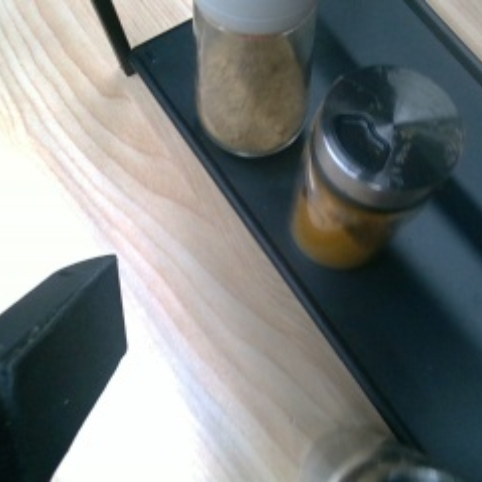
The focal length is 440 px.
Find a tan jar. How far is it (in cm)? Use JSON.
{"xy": [254, 69], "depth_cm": 22.8}
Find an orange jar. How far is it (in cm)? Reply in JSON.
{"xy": [374, 167], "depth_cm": 16.7}
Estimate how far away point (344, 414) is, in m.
0.258
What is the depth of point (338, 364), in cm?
26.7
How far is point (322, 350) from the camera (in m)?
0.269
